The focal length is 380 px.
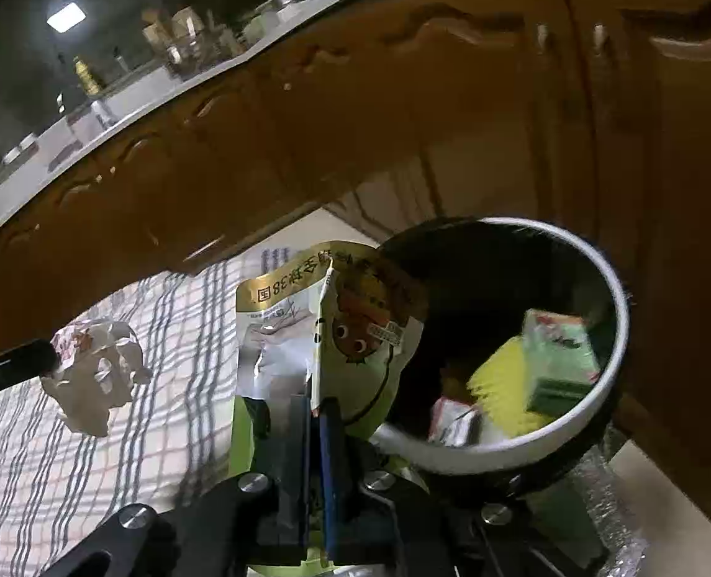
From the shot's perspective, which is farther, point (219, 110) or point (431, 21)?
point (219, 110)

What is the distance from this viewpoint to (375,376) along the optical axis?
0.134m

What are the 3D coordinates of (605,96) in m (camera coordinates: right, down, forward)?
(0.267, -0.201, 0.301)

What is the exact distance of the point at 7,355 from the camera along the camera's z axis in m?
0.136

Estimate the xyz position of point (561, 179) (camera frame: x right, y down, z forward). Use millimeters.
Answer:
(271, -143, 436)

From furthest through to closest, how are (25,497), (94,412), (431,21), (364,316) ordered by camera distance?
(431,21) > (25,497) > (94,412) > (364,316)

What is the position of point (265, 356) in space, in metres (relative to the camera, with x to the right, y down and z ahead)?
(-0.033, 0.025, 0.137)

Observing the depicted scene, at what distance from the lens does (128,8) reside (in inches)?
55.25

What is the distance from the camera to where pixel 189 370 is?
32.4cm

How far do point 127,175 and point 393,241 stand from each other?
1.406 m

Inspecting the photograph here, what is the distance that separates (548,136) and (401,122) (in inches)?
13.95

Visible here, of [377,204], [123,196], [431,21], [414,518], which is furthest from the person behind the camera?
[123,196]

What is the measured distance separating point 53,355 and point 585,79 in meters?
0.510

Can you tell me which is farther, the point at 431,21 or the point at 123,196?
the point at 123,196

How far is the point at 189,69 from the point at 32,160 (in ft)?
3.227

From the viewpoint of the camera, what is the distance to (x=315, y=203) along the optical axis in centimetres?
168.5

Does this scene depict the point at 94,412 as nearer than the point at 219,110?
Yes

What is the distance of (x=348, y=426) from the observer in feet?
0.398

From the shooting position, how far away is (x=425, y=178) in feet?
2.495

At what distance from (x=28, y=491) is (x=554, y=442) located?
19.01 inches

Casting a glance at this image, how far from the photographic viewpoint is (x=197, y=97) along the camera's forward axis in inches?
50.44

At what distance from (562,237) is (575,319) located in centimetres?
6.2

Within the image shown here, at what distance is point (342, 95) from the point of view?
2.757 feet
